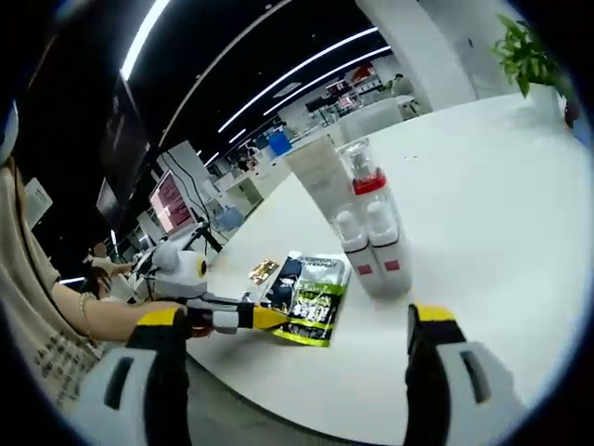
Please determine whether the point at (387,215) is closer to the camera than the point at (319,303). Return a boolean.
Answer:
true
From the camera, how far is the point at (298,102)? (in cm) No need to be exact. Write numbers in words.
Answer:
five hundred nine centimetres
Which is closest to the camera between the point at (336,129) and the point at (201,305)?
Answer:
the point at (201,305)
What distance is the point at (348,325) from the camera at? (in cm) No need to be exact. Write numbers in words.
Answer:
twenty-one centimetres
